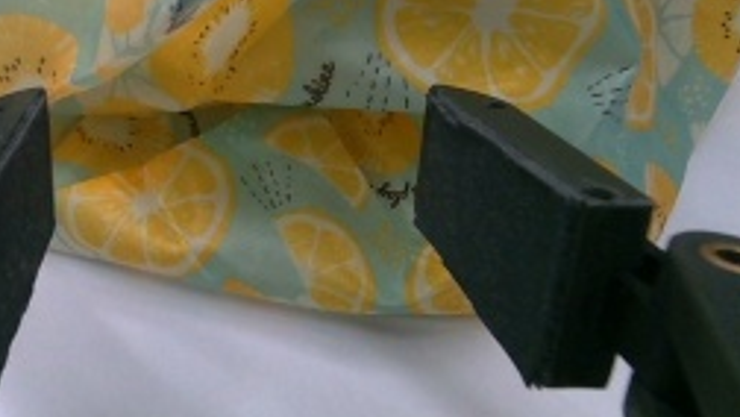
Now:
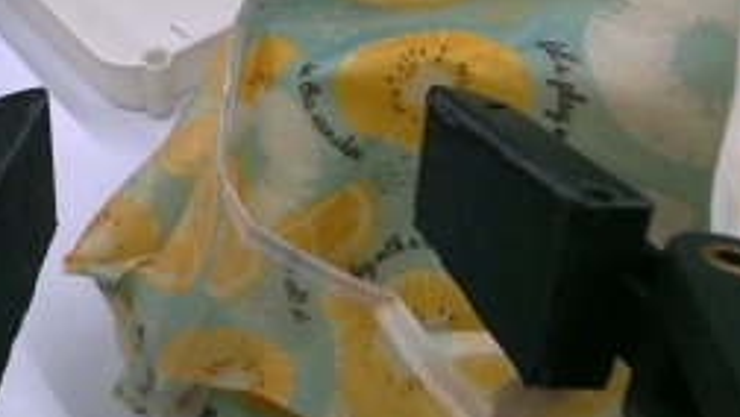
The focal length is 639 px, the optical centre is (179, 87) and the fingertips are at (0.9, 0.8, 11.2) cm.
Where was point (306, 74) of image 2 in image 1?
out of view
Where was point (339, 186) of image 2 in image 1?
out of view
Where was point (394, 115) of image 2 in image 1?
out of view
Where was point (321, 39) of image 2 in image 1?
out of view
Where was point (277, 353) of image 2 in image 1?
[64, 39]
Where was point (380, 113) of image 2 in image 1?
out of view
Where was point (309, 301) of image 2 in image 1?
out of view
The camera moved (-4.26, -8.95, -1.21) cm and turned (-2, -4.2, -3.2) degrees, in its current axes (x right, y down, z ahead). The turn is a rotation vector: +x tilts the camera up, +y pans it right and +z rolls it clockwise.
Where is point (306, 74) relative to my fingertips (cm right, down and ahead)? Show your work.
In image 1: out of view, so can't triangulate
Estimated depth ≈ 17.0 cm
Right of the camera = (x − centre x) × depth ÷ focal length = (306 − 179) × 17.0 ÷ 639 = 3.4 cm
Down from the camera = (y − centre y) × depth ÷ focal length = (74 − 87) × 17.0 ÷ 639 = -0.3 cm
From the fingertips = (right, down, depth) − fingertips = (3.4, -0.3, 17.0) − (0.9, 0.8, 11.2) = (2.5, -1.1, 5.8) cm
Between the fingers? no
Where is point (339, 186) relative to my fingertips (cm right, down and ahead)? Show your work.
In image 1: out of view, so can't triangulate
Estimated depth ≈ 17.6 cm
Right of the camera = (x − centre x) × depth ÷ focal length = (339 − 179) × 17.6 ÷ 639 = 4.4 cm
Down from the camera = (y − centre y) × depth ÷ focal length = (186 − 87) × 17.6 ÷ 639 = 2.7 cm
From the fingertips = (right, down, depth) − fingertips = (4.4, 2.7, 17.6) − (0.9, 0.8, 11.2) = (3.5, 1.9, 6.4) cm
Between the fingers? no
